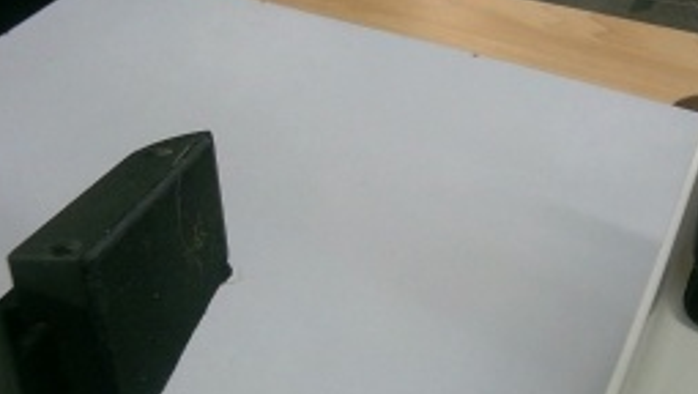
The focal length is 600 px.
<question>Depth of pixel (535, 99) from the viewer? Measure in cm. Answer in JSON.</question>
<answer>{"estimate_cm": 35.9}</answer>
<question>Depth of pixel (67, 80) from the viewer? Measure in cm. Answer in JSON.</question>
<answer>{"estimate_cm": 49.1}</answer>
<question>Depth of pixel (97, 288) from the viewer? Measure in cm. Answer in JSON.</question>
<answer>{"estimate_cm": 7.0}</answer>
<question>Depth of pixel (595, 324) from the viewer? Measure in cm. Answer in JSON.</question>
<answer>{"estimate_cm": 25.9}</answer>
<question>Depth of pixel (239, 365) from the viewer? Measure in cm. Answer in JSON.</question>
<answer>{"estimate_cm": 29.3}</answer>
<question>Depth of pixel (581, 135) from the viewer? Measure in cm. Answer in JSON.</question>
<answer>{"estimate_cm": 33.2}</answer>
